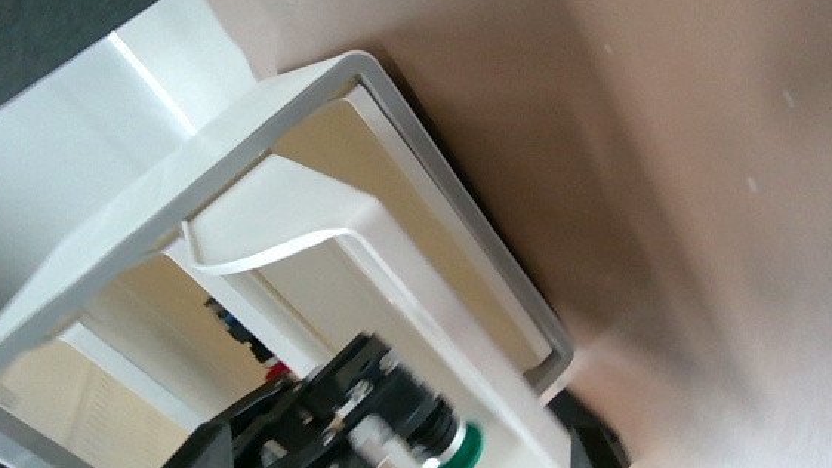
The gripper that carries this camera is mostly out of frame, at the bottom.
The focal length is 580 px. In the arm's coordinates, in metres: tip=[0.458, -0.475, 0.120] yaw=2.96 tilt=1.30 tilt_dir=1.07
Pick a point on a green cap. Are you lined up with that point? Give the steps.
Green cap: at (465, 449)
Spot straight below the gripper: (689, 181)
Offset right in the picture ≈ 0.013 m (measured in the arm's xy plane; from this camera angle, the point appears left of the landing spot)
Offset up in the picture ≈ -0.055 m
Picture right, in the arm's axes = (cos(yaw), sin(yaw)) = (cos(2.96), sin(2.96)) = (-0.984, 0.181)
Picture up, in the arm's axes = (-sin(yaw), cos(yaw)) = (-0.181, -0.984)
Move = offset right × picture right + offset up × picture up = 0.013 × (-0.984, 0.181) + (-0.055) × (-0.181, -0.984) = (-0.003, 0.056) m
New position = tip + move = (0.458, -0.475) + (-0.003, 0.056) = (0.455, -0.419) m
Length of the move = √((-0.003)² + 0.056²) = 0.056 m
Lined up (within 0.02 m)? 0.056 ≥ 0.02, so no
